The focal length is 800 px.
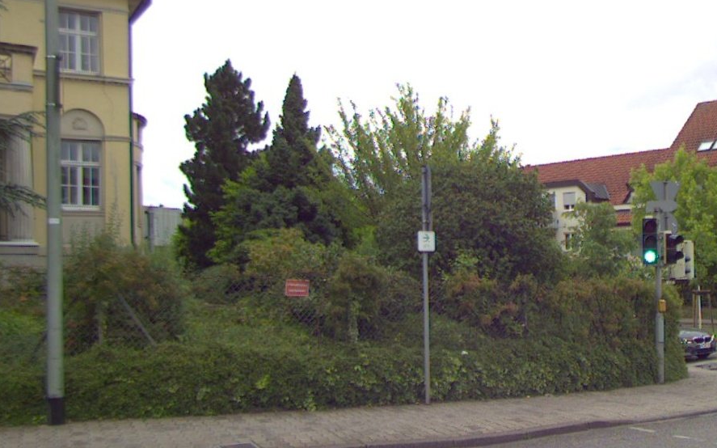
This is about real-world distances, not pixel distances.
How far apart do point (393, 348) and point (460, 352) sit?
106 cm

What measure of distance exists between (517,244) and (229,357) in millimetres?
5650

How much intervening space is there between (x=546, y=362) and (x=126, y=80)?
50.1 feet

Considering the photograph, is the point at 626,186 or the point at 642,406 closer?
the point at 642,406

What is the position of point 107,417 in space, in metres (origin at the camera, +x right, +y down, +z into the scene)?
(-2.59, 1.98, 8.86)

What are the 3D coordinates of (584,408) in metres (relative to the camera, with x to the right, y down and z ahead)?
(2.84, 2.24, 9.65)

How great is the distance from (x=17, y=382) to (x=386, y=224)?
19.9 ft

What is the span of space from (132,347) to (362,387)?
2748 mm

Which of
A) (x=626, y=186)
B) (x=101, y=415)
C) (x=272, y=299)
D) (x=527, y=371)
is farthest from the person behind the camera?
(x=626, y=186)

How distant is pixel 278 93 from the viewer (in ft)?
69.0

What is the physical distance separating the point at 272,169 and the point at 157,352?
11758mm

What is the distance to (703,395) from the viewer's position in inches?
452

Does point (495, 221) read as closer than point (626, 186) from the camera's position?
Yes

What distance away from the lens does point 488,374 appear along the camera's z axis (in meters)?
11.1

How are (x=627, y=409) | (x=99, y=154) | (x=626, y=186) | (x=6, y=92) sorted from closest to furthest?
(x=627, y=409) → (x=6, y=92) → (x=99, y=154) → (x=626, y=186)

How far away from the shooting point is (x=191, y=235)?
944 inches

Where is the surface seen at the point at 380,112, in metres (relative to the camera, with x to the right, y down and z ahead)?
(0.49, -2.22, 16.81)

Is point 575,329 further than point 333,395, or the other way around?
point 575,329

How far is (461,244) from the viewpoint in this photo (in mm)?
12688

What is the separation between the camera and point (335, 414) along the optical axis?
9.22 m

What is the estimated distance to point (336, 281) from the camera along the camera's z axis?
10.1 meters

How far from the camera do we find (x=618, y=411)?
9759 mm

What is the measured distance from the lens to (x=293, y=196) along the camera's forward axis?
2008cm
